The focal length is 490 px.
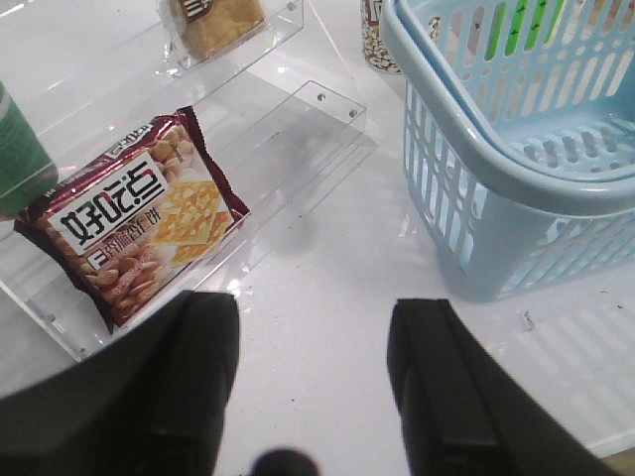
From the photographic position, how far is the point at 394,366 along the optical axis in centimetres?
10.8

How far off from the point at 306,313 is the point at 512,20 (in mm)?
298

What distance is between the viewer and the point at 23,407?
6.8cm

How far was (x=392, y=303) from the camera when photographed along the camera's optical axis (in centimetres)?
40.7

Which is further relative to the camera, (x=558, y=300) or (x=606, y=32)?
(x=606, y=32)

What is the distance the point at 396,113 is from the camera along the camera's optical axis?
0.545 metres

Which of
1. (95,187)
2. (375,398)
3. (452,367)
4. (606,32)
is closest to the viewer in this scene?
(452,367)

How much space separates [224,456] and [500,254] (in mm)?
237

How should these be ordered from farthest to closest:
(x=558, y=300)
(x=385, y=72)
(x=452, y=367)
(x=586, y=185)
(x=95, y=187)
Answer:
(x=385, y=72), (x=558, y=300), (x=95, y=187), (x=586, y=185), (x=452, y=367)

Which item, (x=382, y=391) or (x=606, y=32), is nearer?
(x=382, y=391)

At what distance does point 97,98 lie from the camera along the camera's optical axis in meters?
0.580

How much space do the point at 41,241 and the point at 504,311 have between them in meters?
0.348

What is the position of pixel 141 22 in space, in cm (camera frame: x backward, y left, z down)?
(-67.4, 24.3, -26.6)

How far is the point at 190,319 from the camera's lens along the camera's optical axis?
0.339 feet

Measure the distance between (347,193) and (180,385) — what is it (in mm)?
402

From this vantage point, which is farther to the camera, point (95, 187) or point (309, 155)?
point (309, 155)

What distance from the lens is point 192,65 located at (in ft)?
1.379

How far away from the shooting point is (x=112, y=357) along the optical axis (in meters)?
0.084

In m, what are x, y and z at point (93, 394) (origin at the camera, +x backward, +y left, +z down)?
(-0.072, 0.033, 0.026)

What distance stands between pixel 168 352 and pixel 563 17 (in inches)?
17.61

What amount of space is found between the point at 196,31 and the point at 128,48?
0.287 m

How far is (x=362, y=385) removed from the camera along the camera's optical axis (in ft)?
1.211

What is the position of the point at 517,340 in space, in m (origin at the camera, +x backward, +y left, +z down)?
(-0.384, -0.156, 0.098)
